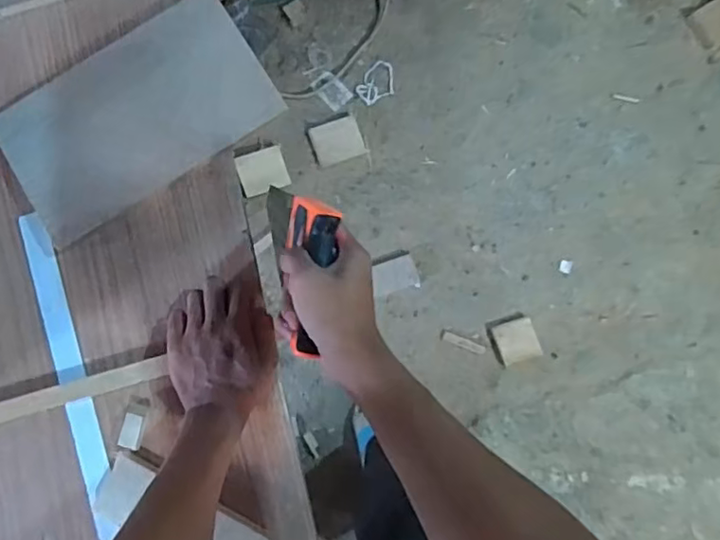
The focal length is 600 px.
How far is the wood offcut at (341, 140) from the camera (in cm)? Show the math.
Edge pixels: (312, 149), (360, 132)
Actual size ~ 11.6 cm
Size in the image = sqrt((360 - 312)**2 + (149 - 132)**2) = 51 px
Distance = focal length * actual size / size in the image = 600 * 11.6 / 51 = 136.5 cm
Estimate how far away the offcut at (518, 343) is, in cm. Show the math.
Edge pixels: (506, 317), (521, 361)
Actual size ~ 10.3 cm
Size in the image = sqrt((521 - 506)**2 + (361 - 317)**2) = 46 px
Distance = focal length * actual size / size in the image = 600 * 10.3 / 46 = 134.3 cm
